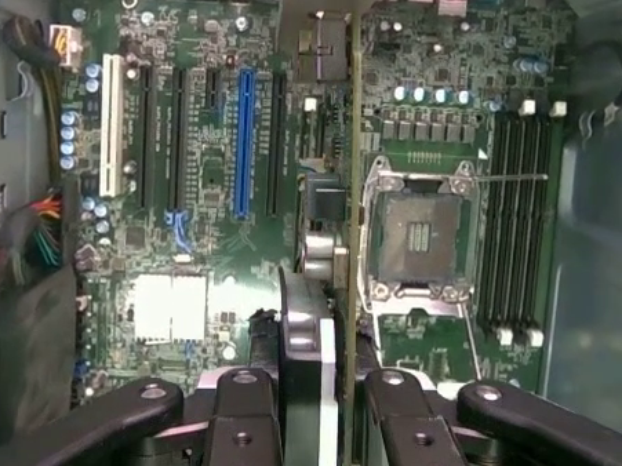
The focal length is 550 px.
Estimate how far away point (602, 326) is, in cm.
30.3
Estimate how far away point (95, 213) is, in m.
0.34
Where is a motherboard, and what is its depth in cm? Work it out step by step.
Location: (207, 156)
Opposite edges: (80, 197), (556, 185)
Size in the image = sqrt((556 - 80)^2 + (197 - 185)^2) = 476 px
Actual size: about 30.6 cm
Depth = focal length * actual size / size in the image = 550 * 30.6 / 476 = 35.4 cm
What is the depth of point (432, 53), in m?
0.34
